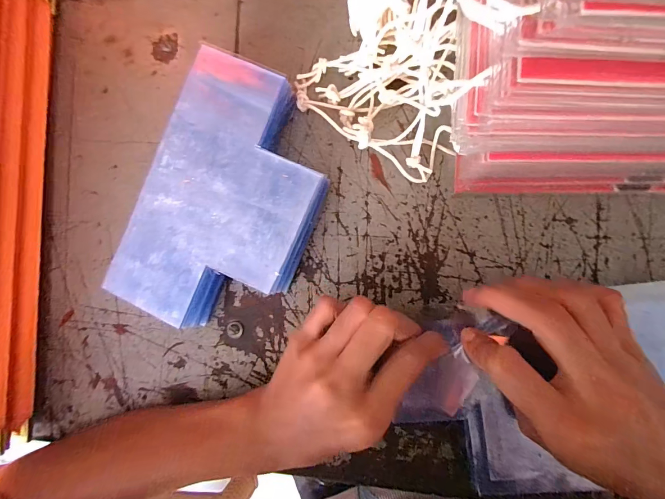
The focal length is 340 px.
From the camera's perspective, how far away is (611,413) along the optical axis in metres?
0.141

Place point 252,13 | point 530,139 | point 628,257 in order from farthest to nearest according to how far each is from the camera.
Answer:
point 252,13
point 628,257
point 530,139

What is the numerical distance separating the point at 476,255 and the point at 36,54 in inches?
13.70

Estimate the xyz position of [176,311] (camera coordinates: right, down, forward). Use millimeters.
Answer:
(-100, 40, 218)

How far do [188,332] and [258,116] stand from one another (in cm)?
15.9

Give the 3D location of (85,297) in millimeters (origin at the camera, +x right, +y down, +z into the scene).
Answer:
(-191, 37, 263)

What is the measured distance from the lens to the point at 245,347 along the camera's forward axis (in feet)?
0.800

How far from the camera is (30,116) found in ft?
0.828

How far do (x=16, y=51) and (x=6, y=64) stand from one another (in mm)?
14

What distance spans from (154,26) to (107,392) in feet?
0.917

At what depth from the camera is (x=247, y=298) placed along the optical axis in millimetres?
244

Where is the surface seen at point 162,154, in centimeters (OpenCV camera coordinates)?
(-11.1, -6.1, 22.2)

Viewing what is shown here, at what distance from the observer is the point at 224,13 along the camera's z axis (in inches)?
9.77

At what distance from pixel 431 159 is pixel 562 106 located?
0.096 meters

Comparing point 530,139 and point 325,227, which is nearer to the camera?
point 530,139

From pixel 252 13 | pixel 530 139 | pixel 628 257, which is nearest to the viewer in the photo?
pixel 530 139

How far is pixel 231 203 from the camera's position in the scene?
0.215 m

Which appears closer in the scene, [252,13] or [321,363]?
[321,363]

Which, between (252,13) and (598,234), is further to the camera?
(252,13)

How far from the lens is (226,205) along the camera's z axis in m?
0.215

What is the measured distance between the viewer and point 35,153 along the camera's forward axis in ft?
0.843

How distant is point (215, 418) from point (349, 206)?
0.545 ft

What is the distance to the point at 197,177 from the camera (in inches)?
8.57
